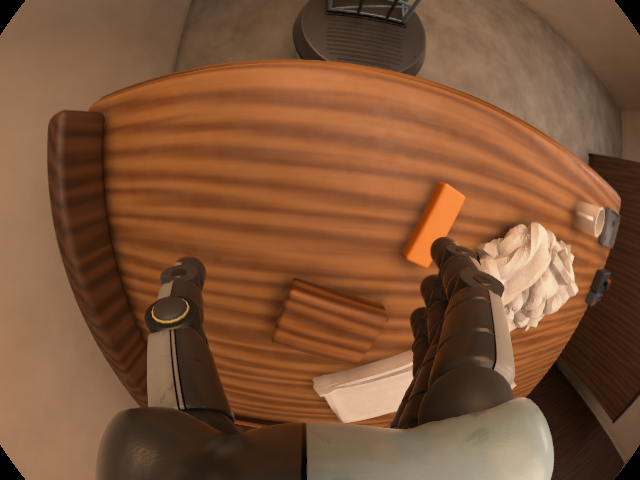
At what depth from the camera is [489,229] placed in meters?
0.364

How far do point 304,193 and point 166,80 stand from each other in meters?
0.331

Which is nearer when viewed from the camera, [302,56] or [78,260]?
[78,260]

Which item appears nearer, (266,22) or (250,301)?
(250,301)

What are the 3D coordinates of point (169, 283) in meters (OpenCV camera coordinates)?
(-0.087, 0.025, 0.111)

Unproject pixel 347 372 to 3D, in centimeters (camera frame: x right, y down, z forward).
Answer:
(6.4, 30.9, 47.0)

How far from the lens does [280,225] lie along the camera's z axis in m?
0.358

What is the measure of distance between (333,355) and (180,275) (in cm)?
35.2

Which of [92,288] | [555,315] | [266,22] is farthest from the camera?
[266,22]

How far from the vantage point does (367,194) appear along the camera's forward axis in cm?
34.3

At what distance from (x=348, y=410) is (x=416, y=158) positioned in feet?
2.050

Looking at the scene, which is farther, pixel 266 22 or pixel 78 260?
pixel 266 22

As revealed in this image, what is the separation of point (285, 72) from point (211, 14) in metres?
1.340

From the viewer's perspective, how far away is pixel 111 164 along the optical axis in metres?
0.308

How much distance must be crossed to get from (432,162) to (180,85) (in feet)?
1.445

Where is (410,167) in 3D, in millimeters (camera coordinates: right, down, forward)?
(142, -114, 329)

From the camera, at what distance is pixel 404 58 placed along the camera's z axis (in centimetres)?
68.1

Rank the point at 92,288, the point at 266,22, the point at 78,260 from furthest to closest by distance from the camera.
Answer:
the point at 266,22 > the point at 92,288 > the point at 78,260

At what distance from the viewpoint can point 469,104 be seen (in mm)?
288

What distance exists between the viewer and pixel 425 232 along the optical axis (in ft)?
1.094

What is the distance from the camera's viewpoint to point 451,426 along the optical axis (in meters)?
0.027

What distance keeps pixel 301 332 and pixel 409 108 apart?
0.408 meters

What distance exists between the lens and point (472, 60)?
0.876m
